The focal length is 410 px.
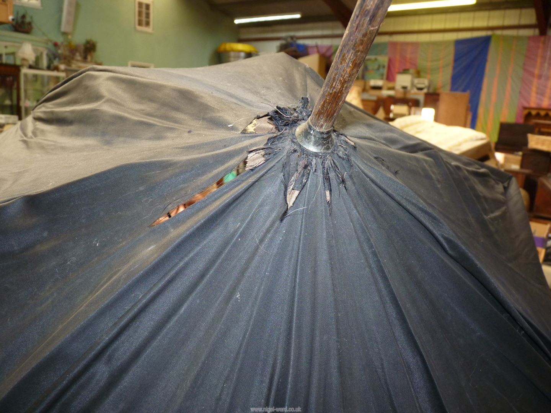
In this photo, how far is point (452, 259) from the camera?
102 cm

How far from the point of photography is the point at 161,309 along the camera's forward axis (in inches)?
30.5

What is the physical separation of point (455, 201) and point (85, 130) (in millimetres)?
1231

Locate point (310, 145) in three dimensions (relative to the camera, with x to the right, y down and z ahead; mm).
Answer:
(81, -141, 937)

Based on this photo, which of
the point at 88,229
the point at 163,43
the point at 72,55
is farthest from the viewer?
the point at 163,43

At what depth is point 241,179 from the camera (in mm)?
905

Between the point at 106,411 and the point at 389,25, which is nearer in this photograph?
the point at 106,411

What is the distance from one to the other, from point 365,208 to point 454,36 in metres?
8.99

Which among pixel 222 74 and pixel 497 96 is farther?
pixel 497 96

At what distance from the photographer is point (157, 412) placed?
728mm

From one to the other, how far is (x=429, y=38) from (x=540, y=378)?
9.06 m

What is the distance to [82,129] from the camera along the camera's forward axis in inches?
53.6

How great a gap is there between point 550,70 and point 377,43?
341cm

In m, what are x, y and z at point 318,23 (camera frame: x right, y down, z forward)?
(1.06, -4.54, 10.12)

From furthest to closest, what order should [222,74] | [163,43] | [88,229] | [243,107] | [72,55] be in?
[163,43] > [72,55] > [222,74] > [243,107] > [88,229]

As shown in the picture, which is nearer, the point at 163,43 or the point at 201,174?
the point at 201,174

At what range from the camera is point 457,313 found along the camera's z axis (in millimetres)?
998

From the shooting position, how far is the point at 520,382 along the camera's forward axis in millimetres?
1030

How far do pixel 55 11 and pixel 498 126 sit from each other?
319 inches

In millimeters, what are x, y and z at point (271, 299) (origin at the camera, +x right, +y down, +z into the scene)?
(-8, 186, 817)

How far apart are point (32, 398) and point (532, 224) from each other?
3.26 metres

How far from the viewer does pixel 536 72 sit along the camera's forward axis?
7340mm

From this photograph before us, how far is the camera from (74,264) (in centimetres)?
88
